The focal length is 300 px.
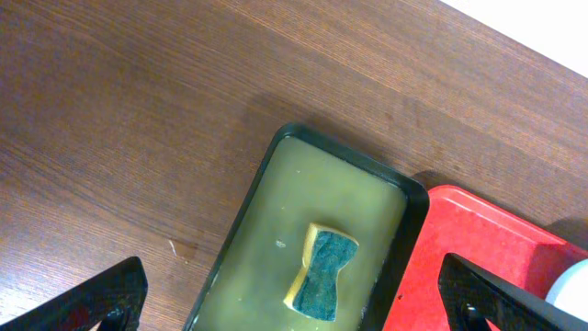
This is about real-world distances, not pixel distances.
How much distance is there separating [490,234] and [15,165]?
55.2 cm

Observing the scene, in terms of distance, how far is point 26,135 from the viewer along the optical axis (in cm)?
30.7

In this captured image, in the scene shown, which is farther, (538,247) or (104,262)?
(538,247)

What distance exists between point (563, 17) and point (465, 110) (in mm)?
153

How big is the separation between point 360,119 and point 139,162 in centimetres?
26.0

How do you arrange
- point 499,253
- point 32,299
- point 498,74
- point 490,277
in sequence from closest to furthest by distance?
point 490,277
point 32,299
point 499,253
point 498,74

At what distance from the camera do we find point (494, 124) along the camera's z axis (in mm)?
402

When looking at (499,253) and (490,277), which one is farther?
(499,253)

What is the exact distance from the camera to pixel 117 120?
32.3 cm

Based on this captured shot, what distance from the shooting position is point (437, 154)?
384 mm

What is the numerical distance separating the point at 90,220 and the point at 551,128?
23.51 inches

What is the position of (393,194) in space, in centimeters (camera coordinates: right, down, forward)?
(12.0, 3.5, 36.2)

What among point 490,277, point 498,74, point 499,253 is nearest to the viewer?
point 490,277

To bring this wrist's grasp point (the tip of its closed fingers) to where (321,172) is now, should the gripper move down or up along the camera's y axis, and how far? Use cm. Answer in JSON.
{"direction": "up", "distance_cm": 2.6}

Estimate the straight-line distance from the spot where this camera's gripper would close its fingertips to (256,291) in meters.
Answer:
0.257

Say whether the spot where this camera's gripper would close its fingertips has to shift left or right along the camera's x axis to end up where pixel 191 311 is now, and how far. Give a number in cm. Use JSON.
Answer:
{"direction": "left", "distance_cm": 10.2}

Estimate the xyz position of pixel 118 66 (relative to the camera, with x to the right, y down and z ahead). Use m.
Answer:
(-0.197, -0.110, 0.329)

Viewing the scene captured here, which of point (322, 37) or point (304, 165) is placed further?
point (322, 37)

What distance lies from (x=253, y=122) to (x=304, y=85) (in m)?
0.078

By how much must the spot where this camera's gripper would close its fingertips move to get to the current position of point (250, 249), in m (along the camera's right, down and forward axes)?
(-0.048, 0.059, 0.234)

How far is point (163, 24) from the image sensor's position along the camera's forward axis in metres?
0.342

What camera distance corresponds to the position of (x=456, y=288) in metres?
0.086

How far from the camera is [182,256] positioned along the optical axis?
1.052ft

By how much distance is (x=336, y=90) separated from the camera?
36.9 cm

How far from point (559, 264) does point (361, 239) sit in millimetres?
283

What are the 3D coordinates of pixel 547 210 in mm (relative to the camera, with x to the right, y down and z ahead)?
(345, 60, 403)

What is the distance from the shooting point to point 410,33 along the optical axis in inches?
15.52
